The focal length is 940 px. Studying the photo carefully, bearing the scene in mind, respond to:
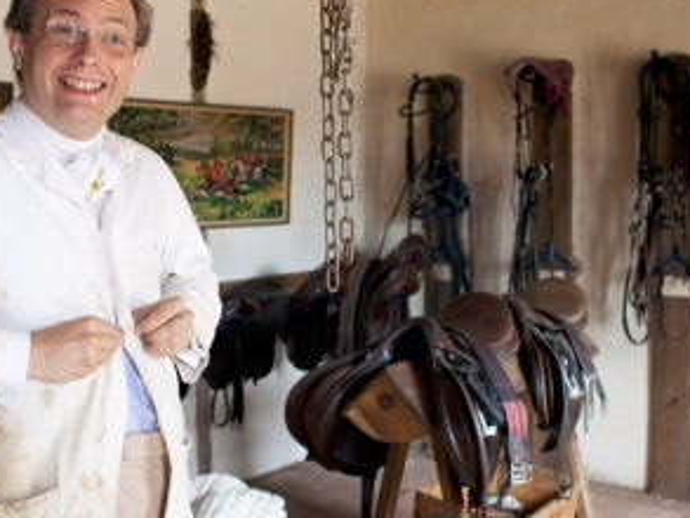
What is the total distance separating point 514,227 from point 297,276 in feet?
3.48

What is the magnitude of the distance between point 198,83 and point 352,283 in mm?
1102

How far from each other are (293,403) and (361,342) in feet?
3.93

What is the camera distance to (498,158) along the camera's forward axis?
14.9 ft

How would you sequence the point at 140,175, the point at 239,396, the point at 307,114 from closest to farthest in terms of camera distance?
the point at 140,175
the point at 239,396
the point at 307,114

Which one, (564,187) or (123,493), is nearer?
(123,493)

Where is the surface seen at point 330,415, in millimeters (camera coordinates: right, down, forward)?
(-40, 417, 2514)

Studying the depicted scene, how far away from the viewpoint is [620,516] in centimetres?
395

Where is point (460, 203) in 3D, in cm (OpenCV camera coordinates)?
(53, -26, 441)

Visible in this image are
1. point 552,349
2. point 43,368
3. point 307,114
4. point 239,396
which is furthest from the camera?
point 307,114

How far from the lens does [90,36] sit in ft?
4.91

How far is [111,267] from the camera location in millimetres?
1535

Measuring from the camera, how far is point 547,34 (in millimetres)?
4385

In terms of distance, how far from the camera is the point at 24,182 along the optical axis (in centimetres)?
146

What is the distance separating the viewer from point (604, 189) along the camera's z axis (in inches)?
168

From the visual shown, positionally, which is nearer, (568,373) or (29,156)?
(29,156)

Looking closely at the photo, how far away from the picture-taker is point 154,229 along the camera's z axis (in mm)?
1664

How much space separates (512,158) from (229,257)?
1.42m

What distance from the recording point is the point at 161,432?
1.56 meters

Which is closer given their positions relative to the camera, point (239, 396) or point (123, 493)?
point (123, 493)

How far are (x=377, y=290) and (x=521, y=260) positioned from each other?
2.65 ft

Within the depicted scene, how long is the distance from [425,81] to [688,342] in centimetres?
171

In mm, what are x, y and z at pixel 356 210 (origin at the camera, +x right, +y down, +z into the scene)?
(59, -265, 5127)
